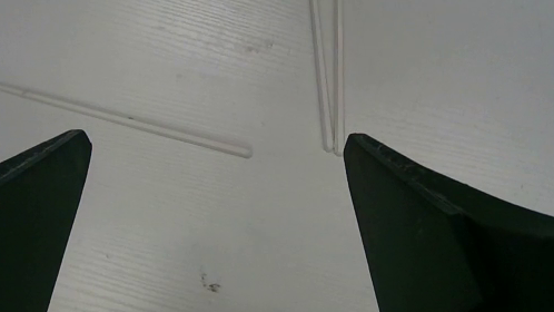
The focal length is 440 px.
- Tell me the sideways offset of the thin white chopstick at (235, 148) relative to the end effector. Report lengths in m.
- Right: 0.007 m
